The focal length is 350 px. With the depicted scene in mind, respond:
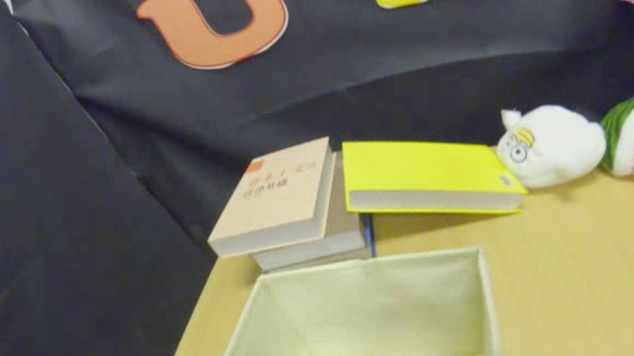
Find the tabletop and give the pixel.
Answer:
(617,305)

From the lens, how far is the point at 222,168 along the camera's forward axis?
2.919 ft

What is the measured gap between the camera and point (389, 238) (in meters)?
0.54

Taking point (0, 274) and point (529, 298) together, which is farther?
point (0, 274)

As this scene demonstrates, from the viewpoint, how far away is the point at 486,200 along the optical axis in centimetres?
47.5

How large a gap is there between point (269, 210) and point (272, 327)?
24.4 cm

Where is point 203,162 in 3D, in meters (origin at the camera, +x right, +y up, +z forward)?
(-0.292, 0.056, 0.888)

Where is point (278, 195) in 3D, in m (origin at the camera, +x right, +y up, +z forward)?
(-0.060, -0.031, 0.552)

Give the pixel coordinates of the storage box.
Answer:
[486, 327]

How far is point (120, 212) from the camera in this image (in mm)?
826

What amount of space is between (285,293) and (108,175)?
29.36 inches

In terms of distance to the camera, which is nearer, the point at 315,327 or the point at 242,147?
the point at 315,327

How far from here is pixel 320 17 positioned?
68.0cm

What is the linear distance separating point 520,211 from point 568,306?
20.5 cm

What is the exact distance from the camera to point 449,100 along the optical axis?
731mm

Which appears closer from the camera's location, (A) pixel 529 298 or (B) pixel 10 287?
(A) pixel 529 298

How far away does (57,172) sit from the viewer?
702mm

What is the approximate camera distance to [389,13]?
654mm

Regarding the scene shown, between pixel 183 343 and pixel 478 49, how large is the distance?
2.896 ft
